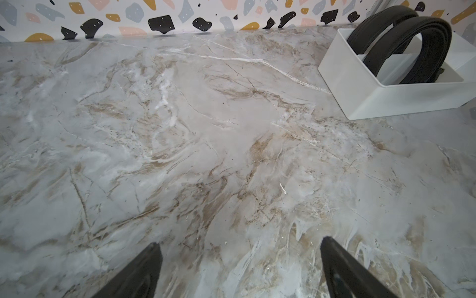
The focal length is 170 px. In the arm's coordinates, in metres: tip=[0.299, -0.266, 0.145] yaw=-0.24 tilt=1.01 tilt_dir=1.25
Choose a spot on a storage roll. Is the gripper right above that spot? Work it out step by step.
Storage roll: at (388, 49)
Where the gripper would land: (221, 256)
Offset right in the picture ≈ 0.243 m
Offset up in the picture ≈ 0.261 m
Picture right, in the arm's axes = (cos(yaw), sin(yaw)) = (cos(-0.24), sin(-0.24)) = (0.971, -0.238)
Picture up, in the arm's axes = (-sin(yaw), cos(yaw)) = (0.238, 0.971)
Move = offset right × picture right + offset up × picture up = 0.243 × (0.971, -0.238) + 0.261 × (0.238, 0.971) = (0.298, 0.196) m
Goal = tip + move = (0.299, -0.266) + (0.298, 0.196) = (0.597, -0.070) m
Distance to move = √(0.298² + 0.196²) = 0.357 m
Lined up (within 0.02 m)? 0.357 ≥ 0.02, so no
